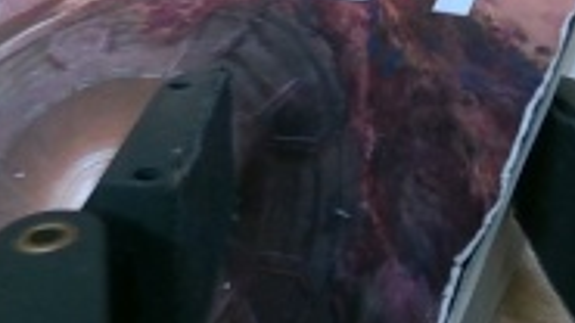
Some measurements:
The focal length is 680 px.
Query: Find out if the surface at <41, 91> is farther than 10 centimetres from the camera
Answer yes or no.
Result: yes
Query: Find out if the surface at <76, 147> is farther than 20 centimetres from the camera
Answer yes or no.
Result: no
Query: Find out if the surface at <48, 141> is farther than 7.5 centimetres from the camera
Answer yes or no.
Result: yes
Query: Find out if the surface at <343, 215> is farther than 19 centimetres from the camera
Answer yes or no.
Result: no
